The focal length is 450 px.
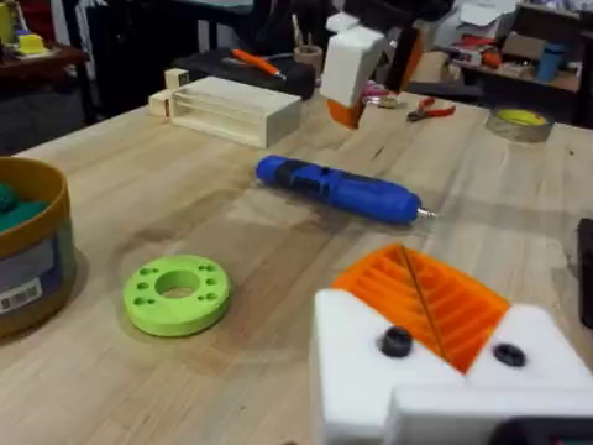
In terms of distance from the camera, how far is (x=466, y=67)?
1.875 metres

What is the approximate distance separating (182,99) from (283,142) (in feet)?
0.611

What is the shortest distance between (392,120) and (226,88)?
299mm

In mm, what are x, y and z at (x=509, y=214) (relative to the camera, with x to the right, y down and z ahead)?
(265, -10, 561)

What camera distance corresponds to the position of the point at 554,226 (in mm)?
546

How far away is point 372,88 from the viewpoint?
3.088 ft

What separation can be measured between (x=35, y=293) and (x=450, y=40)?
2.102m

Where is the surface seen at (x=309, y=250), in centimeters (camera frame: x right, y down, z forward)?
(1.4, 2.9, 47.1)

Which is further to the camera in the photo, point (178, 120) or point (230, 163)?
point (178, 120)

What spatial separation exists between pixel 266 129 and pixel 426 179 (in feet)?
0.792

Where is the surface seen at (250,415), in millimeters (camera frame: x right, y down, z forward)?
(-32, 133, 308)

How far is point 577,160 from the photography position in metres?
0.721

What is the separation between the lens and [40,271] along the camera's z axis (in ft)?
1.100

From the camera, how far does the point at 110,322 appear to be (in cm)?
37.1

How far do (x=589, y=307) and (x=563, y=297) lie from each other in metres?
0.026

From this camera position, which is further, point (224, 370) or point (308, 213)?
point (308, 213)

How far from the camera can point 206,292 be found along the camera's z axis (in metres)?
0.378

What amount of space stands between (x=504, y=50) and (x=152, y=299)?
81.33 inches

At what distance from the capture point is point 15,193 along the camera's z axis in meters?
0.399

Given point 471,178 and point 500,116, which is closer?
point 471,178

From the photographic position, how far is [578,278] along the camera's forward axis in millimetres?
461

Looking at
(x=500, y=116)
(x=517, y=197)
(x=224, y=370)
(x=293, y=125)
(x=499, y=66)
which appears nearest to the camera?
(x=224, y=370)

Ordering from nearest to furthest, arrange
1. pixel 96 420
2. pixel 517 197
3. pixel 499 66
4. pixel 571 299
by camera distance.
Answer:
pixel 96 420
pixel 571 299
pixel 517 197
pixel 499 66
